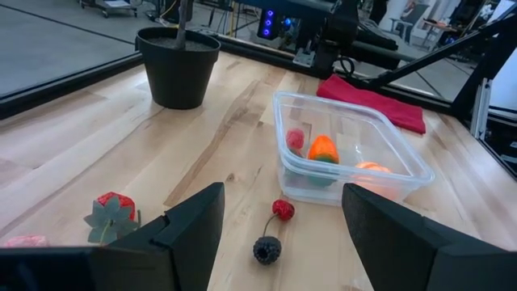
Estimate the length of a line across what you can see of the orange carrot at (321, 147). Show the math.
Actual span: about 3.6 cm
Edge pixels: (310, 145), (336, 150)
Apparent span = sqrt((336 - 310)^2 + (150 - 145)^2) = 26 px
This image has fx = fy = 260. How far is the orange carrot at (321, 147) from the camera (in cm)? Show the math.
Depth = focal length * actual span / apparent span = 260 * 3.6 / 26 = 36.0 cm
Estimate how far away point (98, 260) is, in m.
0.036
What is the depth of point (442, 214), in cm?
33.6
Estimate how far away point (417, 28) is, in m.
3.515
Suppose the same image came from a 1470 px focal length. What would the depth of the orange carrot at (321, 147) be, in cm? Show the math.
Depth = focal length * actual span / apparent span = 1470 * 3.6 / 26 = 203.5 cm
